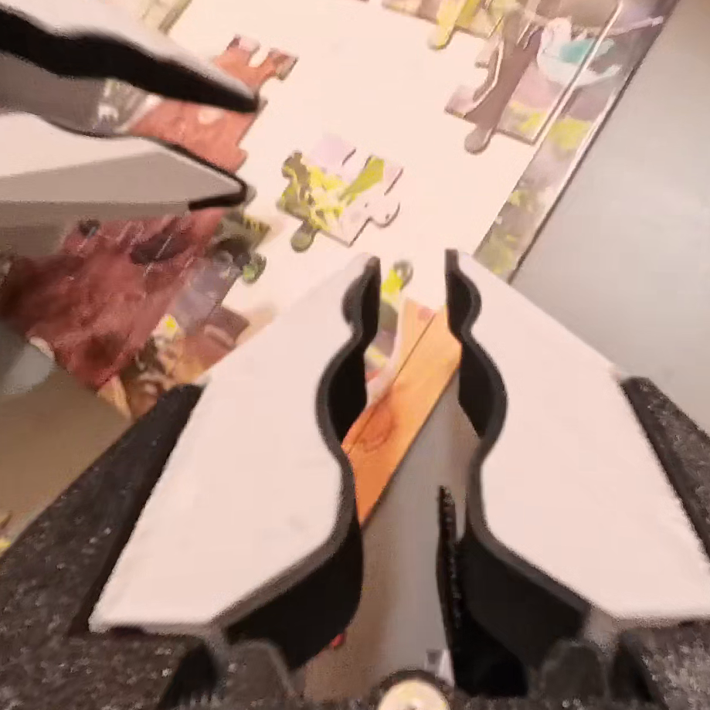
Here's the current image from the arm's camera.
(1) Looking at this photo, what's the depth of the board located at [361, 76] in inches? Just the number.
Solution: 8.7
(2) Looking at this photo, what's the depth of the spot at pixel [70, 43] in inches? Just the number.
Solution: 6.4
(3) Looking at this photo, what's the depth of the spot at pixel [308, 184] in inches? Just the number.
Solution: 8.4
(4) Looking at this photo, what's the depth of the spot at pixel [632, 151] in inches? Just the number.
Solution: 6.9
